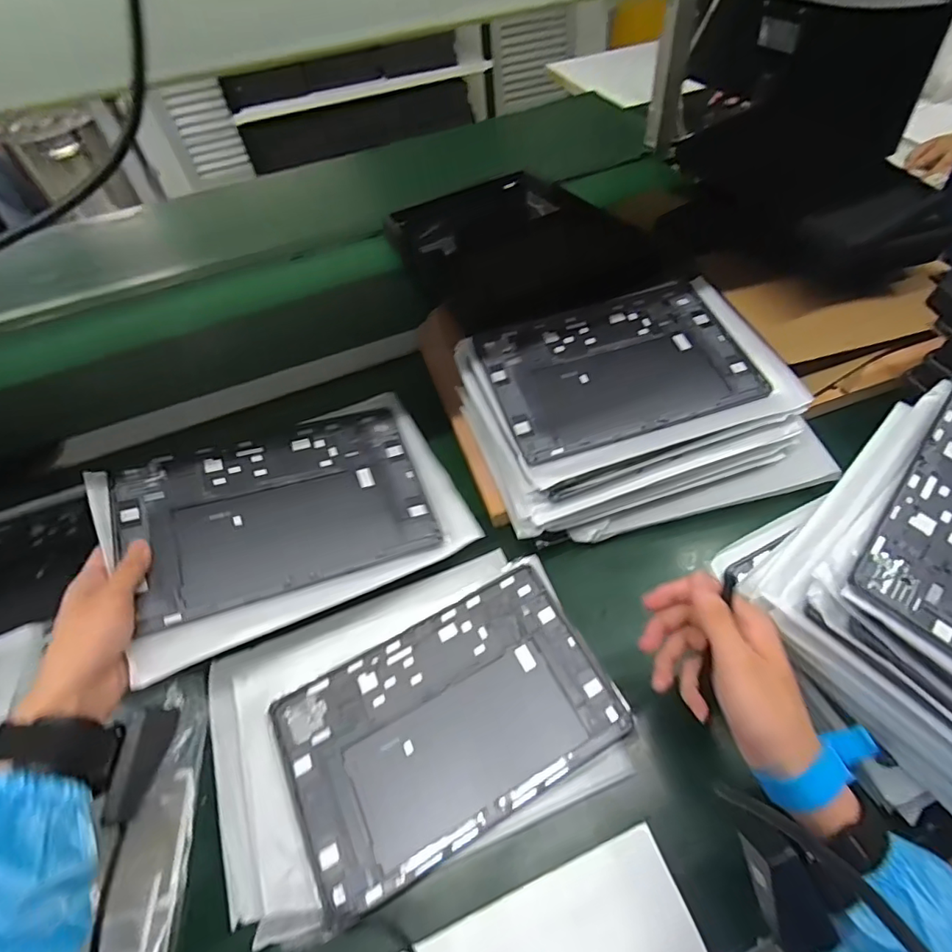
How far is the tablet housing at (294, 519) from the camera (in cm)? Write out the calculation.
Endpoints: (113, 549), (410, 458)
Real size: about 28.3 cm
Size in the image = sqrt((410 - 113)^2 + (549 - 458)^2) = 311 px
Focal length: about 530 px
Distance = focal length * real size / size in the image = 530 * 28.3 / 311 = 48.2 cm
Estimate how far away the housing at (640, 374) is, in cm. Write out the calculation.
Endpoints: (498, 407), (737, 340)
Real size: about 25.1 cm
Size in the image = sqrt((737 - 498)^2 + (407 - 340)^2) = 248 px
Distance = focal length * real size / size in the image = 530 * 25.1 / 248 = 53.6 cm
